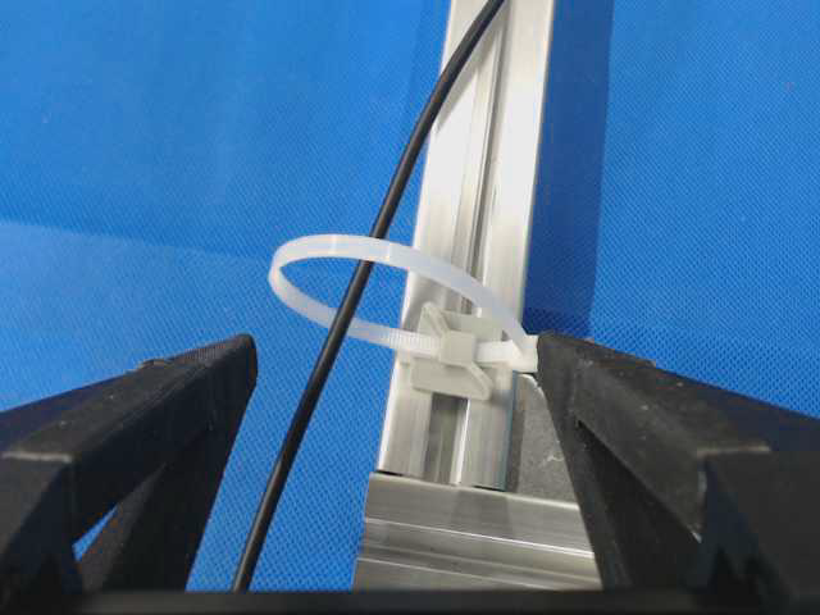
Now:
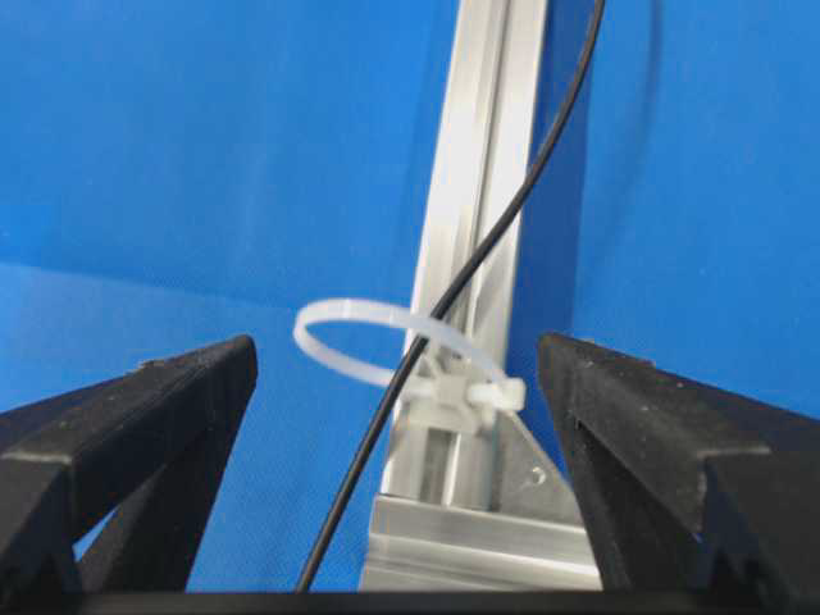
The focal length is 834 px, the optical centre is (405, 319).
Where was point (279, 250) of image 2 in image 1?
[260, 194]
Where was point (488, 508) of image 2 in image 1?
[504, 487]
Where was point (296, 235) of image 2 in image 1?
[279, 176]
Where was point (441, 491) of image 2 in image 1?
[448, 467]
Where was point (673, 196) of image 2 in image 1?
[710, 129]
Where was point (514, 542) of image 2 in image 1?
[535, 527]
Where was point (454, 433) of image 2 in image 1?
[462, 400]
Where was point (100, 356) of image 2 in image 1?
[54, 317]
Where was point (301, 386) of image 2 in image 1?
[285, 348]
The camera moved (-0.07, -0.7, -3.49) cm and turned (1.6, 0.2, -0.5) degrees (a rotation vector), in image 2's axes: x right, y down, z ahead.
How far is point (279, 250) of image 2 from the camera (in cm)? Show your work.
Match in image 1: (260, 194)
Lens distortion: small
With the camera's turn undone = (260, 194) rotated by (-1.6, -0.2, 0.5) degrees = (259, 216)
Shift in y = 216 − 250 = -34 px
Pixels from centre = 216 − 319 = -103 px
Depth = (focal length × move down − pixels from centre × move ahead) / shift = (834 × (-0.7) − (-103) × (-3.49)) / (-34) = (-583.8 − 359.47) / (-34) = -943.27 / (-34) = 27.7 cm
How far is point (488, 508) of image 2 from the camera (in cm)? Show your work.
Match in image 1: (504, 487)
Lens distortion: small
With the camera's turn undone = (504, 487) rotated by (-1.6, -0.2, 0.5) degrees = (500, 512)
Shift in x = 500 − 488 = 12 px
Pixels from centre = 500 − 405 = 95 px
Depth = (focal length × move right − pixels from centre × move ahead) / shift = (834 × (-0.07) − 95 × (-3.49)) / 12 = (-58.38 − (-331.55)) / 12 = 273.17 / 12 = 22.8 cm
